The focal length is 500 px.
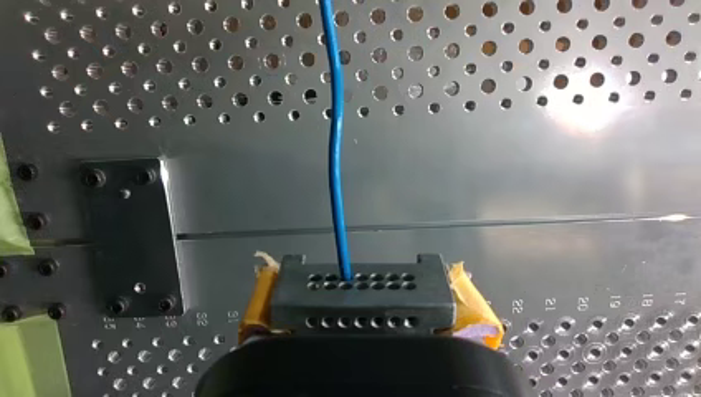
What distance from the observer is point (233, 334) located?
1.055 feet

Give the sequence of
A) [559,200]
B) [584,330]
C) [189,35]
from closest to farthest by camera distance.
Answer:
[189,35] → [559,200] → [584,330]

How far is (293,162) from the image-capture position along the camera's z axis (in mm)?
292

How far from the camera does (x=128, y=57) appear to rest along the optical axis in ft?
0.91

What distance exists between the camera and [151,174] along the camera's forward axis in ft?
0.94

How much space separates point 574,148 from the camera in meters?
0.29

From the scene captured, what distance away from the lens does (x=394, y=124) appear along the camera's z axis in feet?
0.94

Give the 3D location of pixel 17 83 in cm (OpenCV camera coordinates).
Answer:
(-19.0, -7.3, 28.3)

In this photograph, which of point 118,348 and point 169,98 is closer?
point 169,98

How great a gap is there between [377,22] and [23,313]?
28.4cm

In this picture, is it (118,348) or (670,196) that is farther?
(118,348)

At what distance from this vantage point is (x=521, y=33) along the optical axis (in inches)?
10.71

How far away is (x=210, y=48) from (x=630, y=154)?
24.6cm

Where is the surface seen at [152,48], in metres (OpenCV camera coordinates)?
(-0.111, -0.091, 0.277)

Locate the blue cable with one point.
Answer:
(333, 149)

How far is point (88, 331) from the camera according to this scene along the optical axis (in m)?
0.32

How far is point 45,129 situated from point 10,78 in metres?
0.03

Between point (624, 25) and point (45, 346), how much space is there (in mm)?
398
